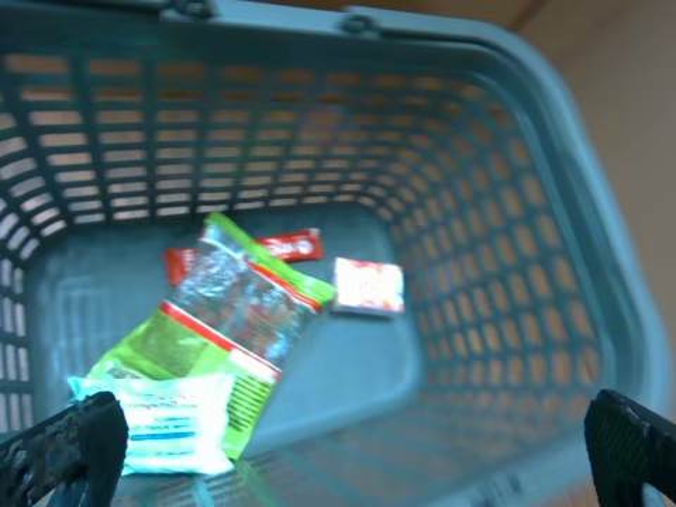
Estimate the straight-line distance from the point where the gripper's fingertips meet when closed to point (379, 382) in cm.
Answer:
39.9

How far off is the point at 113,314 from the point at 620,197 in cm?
58.7

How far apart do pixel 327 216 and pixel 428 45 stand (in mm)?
231

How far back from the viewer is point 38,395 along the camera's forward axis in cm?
37.4

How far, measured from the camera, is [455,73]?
0.37 m

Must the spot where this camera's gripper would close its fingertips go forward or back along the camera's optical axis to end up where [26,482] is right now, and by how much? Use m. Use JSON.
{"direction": "back", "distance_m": 0.025}

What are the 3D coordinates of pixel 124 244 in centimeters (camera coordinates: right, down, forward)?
(-20.0, -0.9, 44.0)

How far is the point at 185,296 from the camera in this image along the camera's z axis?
1.306 feet

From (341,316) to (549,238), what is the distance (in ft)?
0.76

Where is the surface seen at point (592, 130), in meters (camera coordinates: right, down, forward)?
(0.333, -0.161, 0.579)

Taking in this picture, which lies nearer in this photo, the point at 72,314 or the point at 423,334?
the point at 72,314

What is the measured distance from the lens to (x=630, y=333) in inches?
11.22

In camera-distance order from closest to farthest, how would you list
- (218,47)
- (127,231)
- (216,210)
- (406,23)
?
(218,47), (406,23), (127,231), (216,210)

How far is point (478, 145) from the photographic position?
39.6 centimetres

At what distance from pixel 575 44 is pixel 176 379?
0.62 meters

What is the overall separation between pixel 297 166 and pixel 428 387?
262 mm

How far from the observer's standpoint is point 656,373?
10.60 inches

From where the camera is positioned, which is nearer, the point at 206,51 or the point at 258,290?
the point at 206,51

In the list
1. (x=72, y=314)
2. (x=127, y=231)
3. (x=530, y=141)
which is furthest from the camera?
(x=127, y=231)

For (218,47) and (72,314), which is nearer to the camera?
(218,47)

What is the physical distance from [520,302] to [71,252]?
396mm

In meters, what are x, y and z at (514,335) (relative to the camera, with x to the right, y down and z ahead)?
(0.148, 0.069, 0.375)

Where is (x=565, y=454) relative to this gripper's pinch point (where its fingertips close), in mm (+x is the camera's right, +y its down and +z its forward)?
(112, 69, 131)

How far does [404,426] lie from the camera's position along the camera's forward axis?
403 mm

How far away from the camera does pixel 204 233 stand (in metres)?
0.42

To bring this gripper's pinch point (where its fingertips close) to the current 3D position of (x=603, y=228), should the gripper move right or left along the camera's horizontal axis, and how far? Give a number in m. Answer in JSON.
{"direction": "right", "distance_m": 0.179}

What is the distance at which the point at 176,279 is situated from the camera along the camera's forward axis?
440 mm
